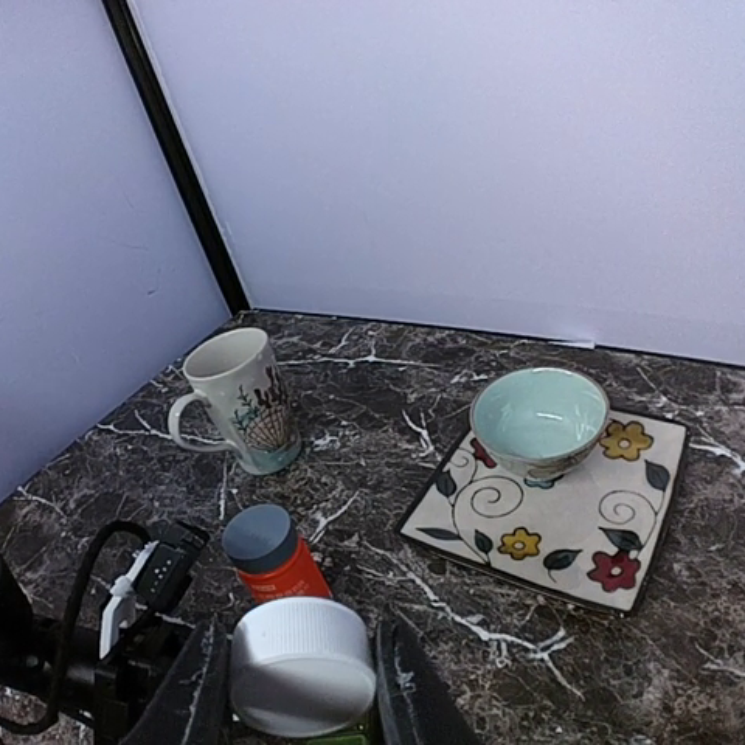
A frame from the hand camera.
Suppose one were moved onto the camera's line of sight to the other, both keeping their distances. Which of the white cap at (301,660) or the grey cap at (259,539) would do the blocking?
the white cap
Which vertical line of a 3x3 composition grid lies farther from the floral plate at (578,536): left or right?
left
